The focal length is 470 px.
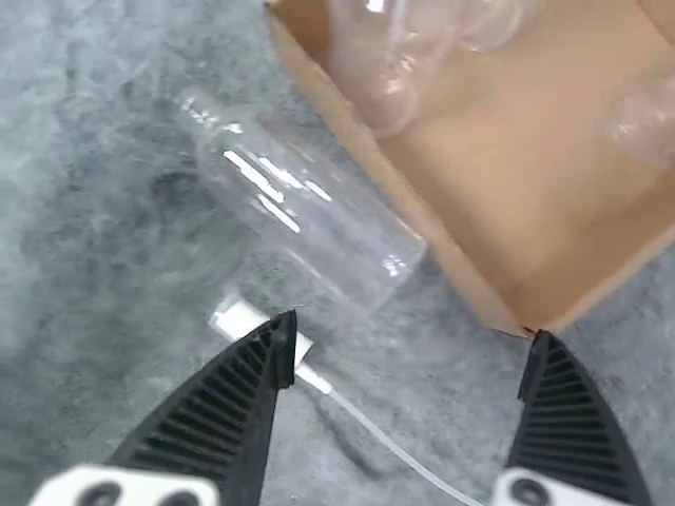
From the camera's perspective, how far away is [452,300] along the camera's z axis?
213 mm

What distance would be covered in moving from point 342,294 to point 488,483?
106 mm

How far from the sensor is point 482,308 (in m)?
0.197

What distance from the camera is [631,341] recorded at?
8.57 inches

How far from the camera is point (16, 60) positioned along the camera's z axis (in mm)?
212

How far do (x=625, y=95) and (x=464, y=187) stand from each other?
0.282 feet

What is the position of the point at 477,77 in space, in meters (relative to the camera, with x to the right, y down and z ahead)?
(0.060, -0.081, 0.218)

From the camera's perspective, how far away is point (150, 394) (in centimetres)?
21.0

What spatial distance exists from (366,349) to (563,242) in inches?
3.98

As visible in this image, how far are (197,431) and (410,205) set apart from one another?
122 millimetres

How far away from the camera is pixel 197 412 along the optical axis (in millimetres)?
94

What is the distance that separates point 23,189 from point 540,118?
0.234 m

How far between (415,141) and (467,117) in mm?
27

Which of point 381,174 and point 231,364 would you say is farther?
point 381,174

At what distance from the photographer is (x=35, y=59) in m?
0.212

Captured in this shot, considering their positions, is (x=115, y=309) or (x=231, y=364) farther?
(x=115, y=309)

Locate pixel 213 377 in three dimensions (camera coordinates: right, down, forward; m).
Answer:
(-0.029, 0.027, 0.103)

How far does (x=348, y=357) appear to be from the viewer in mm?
211

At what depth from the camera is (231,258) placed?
8.33 inches

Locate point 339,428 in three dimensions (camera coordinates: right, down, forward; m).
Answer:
(-0.003, 0.077, 0.211)
